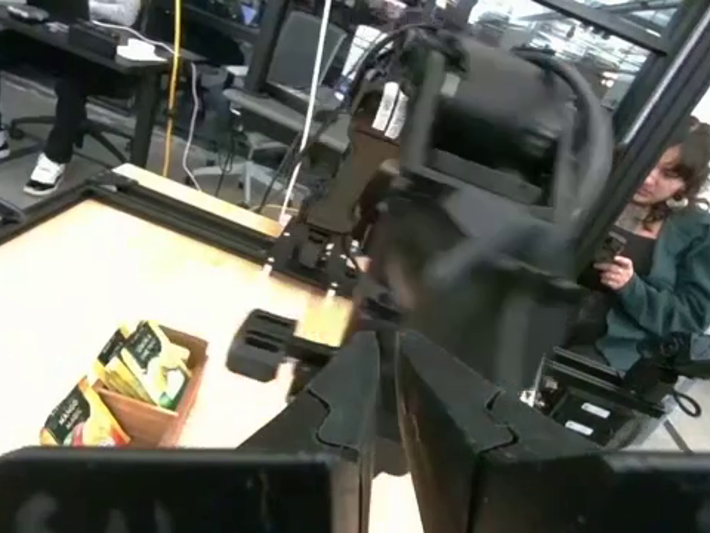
Determine whether the surface at (318, 364) is positioned at a distance of less than 60 centimeters from the camera.
a. No b. Yes
b.
What's the range from the camera to the surface at (51, 39)?
a. 96.4 centimeters b. 29.1 centimeters c. 175.4 centimeters d. 53.0 centimeters
c.
For this image, is the camera closer to the surface at (197, 434) or not, when compared with the surface at (340, 255)?
a. No b. Yes
b.
